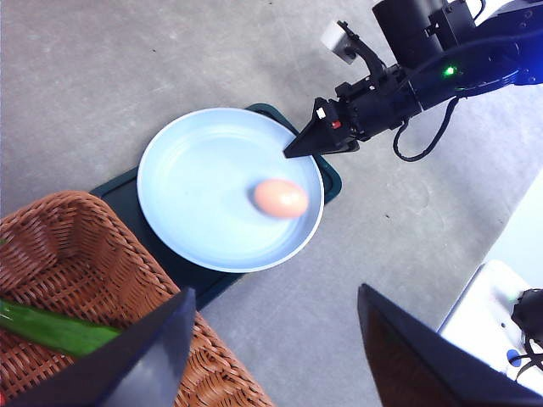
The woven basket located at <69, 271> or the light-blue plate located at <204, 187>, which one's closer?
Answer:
The woven basket is closer.
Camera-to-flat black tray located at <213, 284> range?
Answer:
39.1 cm, roughly.
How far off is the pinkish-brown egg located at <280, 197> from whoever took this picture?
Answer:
Estimated at 43.3 cm.
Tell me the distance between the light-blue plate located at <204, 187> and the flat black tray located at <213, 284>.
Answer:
Somewhere around 11.2 cm.
